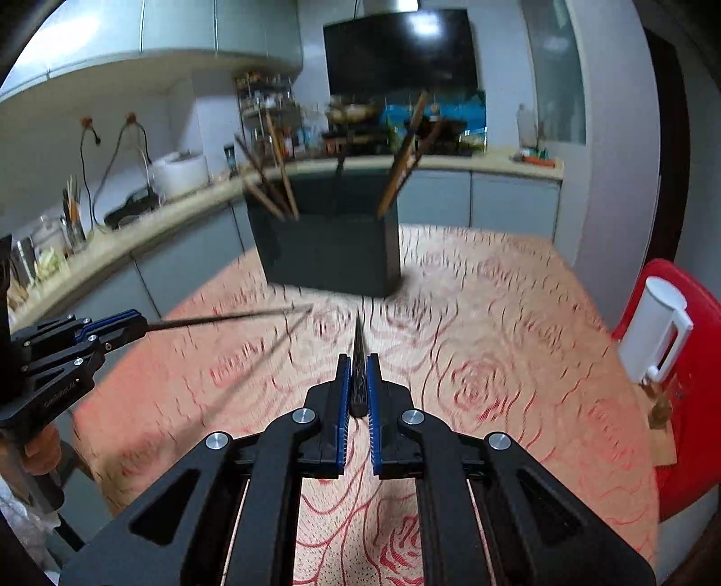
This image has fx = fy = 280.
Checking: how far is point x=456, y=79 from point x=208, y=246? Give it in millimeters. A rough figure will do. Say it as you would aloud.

one thousand four hundred nineteen millimetres

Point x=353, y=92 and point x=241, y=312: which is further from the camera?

point x=353, y=92

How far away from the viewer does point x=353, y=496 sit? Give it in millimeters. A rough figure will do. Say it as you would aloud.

one hundred sixty-two millimetres

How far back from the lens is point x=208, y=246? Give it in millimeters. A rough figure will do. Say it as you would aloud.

eight hundred forty millimetres

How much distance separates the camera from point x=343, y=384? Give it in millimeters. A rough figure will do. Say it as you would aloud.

ninety-three millimetres

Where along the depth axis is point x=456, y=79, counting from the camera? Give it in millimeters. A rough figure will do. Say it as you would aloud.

one thousand fifty-three millimetres

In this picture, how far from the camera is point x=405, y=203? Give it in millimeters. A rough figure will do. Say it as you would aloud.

one thousand one hundred thirty-one millimetres

